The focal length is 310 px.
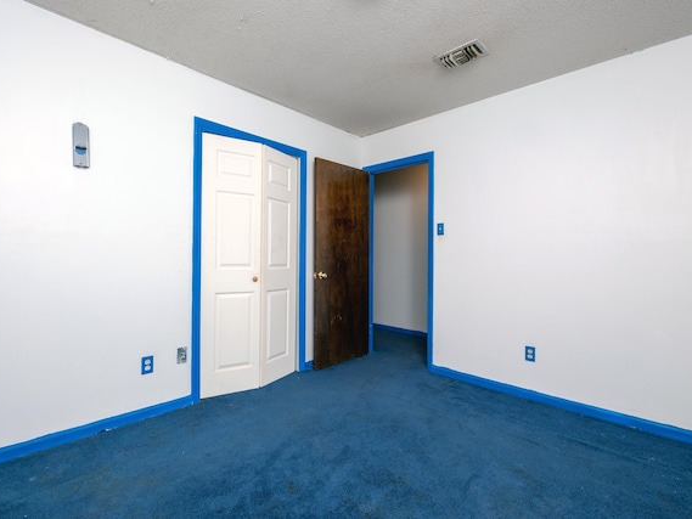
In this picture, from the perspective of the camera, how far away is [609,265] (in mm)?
2275

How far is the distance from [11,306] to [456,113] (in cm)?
374

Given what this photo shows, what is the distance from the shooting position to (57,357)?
195cm

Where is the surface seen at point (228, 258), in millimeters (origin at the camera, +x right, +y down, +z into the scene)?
(-1015, -12, 2688)

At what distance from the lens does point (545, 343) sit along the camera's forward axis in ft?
8.34

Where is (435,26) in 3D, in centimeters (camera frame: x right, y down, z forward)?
(58, -150, 197)

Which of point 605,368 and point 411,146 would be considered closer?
point 605,368

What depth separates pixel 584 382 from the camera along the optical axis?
2.36 m

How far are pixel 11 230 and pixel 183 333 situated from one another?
3.86 feet

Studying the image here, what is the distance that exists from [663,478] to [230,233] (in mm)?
3224

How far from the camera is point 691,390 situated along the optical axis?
1974 millimetres

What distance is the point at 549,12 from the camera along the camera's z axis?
6.03 ft

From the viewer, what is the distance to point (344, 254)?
352cm

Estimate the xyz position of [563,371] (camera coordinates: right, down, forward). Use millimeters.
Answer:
(1749, 897, 2446)

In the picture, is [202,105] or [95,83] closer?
[95,83]

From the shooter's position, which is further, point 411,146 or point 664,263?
point 411,146

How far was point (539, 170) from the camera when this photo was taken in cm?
260

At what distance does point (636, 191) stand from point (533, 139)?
0.85 meters

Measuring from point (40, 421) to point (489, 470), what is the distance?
8.65ft

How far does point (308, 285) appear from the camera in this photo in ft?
11.0

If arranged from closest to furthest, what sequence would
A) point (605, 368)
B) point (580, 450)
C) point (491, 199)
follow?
point (580, 450), point (605, 368), point (491, 199)

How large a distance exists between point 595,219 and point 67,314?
3757 mm

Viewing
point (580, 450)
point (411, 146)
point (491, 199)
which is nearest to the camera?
point (580, 450)
